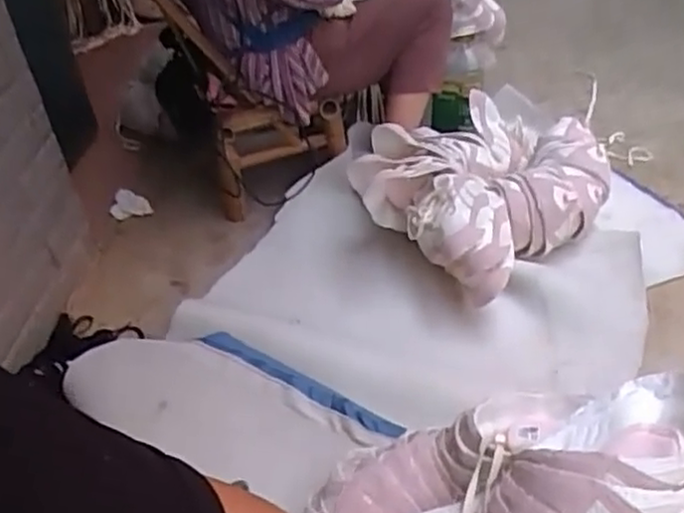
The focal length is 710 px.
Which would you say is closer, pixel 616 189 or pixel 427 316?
pixel 427 316

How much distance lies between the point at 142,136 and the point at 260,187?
1.687ft

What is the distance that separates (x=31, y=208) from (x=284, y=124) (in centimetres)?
54.6

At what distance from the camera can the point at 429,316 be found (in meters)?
1.237

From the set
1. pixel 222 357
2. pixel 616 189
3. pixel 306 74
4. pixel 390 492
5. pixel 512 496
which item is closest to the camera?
pixel 512 496

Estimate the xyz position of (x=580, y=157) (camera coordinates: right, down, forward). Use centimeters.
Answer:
(45.1, -18.7, 134.7)

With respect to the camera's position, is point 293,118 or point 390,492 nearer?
point 390,492

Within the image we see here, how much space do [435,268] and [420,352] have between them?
0.664 ft

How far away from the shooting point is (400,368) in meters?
1.154

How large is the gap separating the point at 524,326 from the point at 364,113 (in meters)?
0.736

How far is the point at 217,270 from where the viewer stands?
4.546ft

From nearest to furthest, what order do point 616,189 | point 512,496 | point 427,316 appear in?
point 512,496
point 427,316
point 616,189

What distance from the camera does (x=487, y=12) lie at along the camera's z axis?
1.528 metres

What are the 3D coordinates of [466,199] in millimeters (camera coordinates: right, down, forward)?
(217, -100, 1239)

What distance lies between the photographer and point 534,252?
4.246 feet

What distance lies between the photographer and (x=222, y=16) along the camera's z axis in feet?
4.437

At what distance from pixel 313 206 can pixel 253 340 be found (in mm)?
383

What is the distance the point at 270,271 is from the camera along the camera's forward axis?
137.5cm

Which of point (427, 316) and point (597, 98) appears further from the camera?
point (597, 98)

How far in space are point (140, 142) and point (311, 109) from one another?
628 mm

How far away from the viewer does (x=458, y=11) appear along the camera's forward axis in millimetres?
1487

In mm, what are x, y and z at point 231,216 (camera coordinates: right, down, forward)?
(-246, -89, 1577)

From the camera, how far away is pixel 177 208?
5.646 ft
